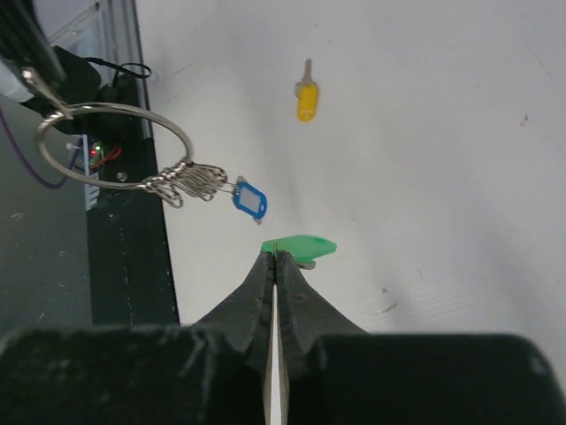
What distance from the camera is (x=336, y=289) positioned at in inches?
14.90

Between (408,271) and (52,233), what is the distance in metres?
0.512

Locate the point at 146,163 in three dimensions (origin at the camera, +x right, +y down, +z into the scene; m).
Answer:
(-0.190, -0.068, 0.528)

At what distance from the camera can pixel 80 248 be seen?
0.537 metres

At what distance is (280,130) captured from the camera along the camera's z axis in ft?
1.506

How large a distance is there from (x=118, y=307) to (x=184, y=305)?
10.1cm

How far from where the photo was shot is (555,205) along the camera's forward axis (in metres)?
0.326

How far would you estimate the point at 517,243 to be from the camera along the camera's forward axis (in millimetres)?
329

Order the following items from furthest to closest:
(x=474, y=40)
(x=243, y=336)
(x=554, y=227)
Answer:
(x=474, y=40)
(x=554, y=227)
(x=243, y=336)

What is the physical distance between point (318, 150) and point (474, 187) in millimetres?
164

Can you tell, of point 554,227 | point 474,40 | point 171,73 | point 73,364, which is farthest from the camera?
point 171,73

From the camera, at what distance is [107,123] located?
527 millimetres

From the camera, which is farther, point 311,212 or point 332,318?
point 311,212

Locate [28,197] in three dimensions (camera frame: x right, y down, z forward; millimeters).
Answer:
(-418, -24, 617)

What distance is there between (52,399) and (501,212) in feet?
1.239

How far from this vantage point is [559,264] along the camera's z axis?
31.3 centimetres

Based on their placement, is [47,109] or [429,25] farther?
[47,109]

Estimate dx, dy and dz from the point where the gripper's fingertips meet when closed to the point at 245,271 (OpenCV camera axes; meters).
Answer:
(-0.039, 0.046, 0.274)

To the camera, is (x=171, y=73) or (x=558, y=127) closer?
(x=558, y=127)

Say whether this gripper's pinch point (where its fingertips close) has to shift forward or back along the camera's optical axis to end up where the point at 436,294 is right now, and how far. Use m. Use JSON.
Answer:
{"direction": "forward", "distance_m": 0.193}

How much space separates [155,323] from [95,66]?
1.485ft

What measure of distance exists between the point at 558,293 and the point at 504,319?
1.80 inches

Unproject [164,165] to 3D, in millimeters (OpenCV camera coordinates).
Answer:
(-160, -64, 517)

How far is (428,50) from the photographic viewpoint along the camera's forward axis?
413mm

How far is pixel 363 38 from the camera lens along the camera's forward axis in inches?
17.70

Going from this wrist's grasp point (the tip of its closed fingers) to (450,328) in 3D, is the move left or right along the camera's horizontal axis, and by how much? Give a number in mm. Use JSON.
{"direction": "right", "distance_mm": 148}

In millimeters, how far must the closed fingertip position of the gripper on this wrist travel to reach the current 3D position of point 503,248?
268
